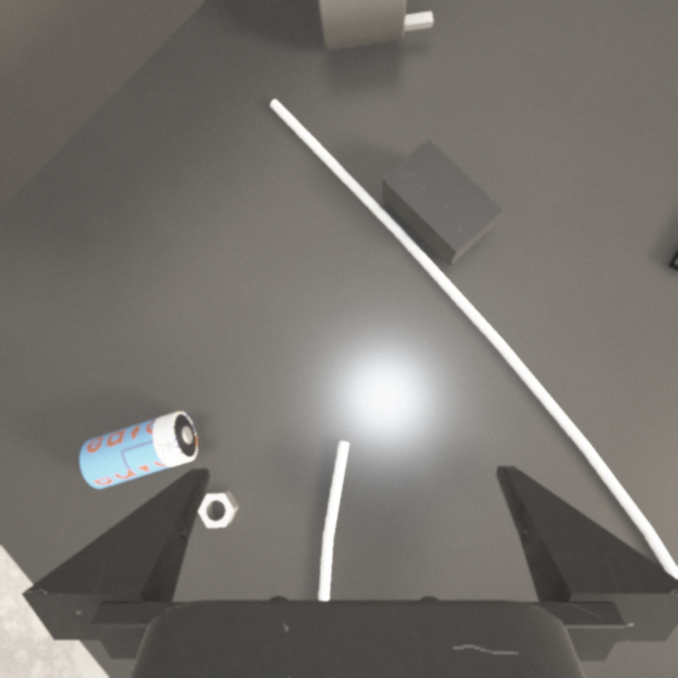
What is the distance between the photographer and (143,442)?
0.216 metres

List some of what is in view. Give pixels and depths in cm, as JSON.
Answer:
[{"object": "battery", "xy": [138, 450], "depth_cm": 21.5}, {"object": "nut", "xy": [211, 516], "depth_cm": 22.8}]

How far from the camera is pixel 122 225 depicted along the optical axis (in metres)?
0.262

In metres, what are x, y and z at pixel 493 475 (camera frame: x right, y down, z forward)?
(0.079, 0.069, 0.223)

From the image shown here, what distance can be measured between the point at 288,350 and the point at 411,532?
0.114 metres

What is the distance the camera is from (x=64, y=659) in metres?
1.034

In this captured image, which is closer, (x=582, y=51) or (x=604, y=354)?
(x=604, y=354)

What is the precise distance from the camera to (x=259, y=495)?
0.232m

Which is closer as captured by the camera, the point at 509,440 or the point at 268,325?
the point at 509,440

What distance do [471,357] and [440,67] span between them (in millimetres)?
172

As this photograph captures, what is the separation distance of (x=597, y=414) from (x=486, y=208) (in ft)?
0.389

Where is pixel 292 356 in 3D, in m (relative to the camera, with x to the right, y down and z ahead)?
(-0.026, 0.010, 0.241)

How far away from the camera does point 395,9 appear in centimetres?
23.2

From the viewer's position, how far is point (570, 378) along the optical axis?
0.226m

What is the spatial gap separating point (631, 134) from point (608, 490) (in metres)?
0.191

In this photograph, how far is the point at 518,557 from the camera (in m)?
0.216

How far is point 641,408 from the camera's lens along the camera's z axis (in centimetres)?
22.1
